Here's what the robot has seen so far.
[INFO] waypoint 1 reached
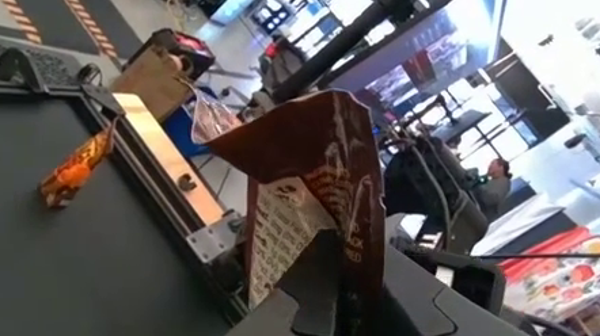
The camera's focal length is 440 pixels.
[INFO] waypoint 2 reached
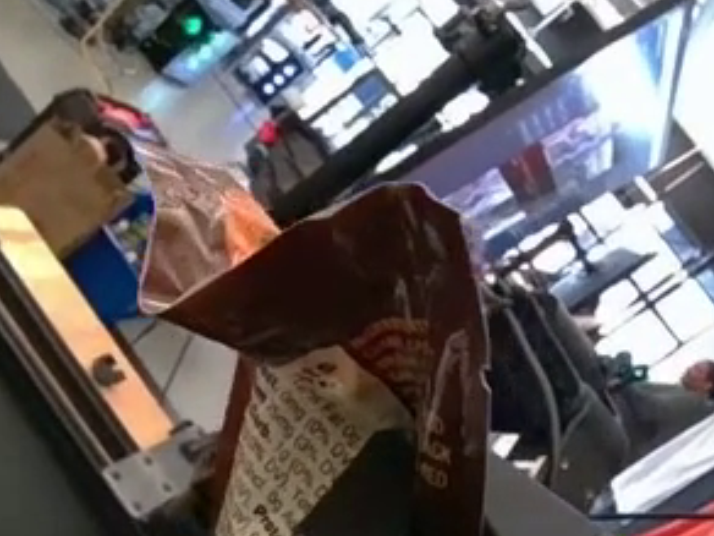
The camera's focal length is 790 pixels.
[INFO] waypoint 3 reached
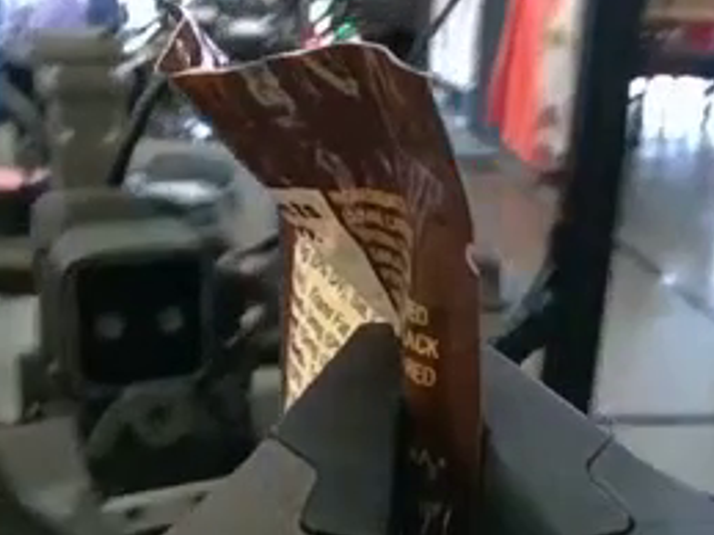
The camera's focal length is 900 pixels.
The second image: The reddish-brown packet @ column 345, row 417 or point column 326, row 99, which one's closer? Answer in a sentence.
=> The reddish-brown packet @ column 345, row 417 is closer.
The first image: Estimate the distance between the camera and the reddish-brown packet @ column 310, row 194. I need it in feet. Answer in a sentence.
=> The camera is 0.4 ft from the reddish-brown packet @ column 310, row 194.
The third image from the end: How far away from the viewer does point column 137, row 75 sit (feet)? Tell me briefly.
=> Roughly 7.7 ft from the viewpoint.
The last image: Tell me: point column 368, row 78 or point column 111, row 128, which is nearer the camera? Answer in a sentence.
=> Point column 368, row 78 is closer.
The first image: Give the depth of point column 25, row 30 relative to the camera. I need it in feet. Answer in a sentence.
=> The camera is 7.1 ft from point column 25, row 30.
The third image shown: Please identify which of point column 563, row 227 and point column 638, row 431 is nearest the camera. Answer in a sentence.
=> Point column 563, row 227 is closer.
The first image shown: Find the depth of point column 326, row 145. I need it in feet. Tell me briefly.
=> 0.3 ft, roughly.
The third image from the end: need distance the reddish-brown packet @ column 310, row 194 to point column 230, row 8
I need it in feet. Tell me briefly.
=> Around 16.7 ft, point to point.
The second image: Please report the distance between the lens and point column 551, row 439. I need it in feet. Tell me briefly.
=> 1.3 ft.
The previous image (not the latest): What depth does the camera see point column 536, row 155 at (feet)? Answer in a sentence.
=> Its depth is about 3.5 ft.
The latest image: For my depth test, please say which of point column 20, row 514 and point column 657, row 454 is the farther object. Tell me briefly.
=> Farther: point column 657, row 454
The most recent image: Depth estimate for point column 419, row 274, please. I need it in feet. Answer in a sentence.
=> That's 0.3 ft.
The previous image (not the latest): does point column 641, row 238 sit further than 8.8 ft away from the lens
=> yes
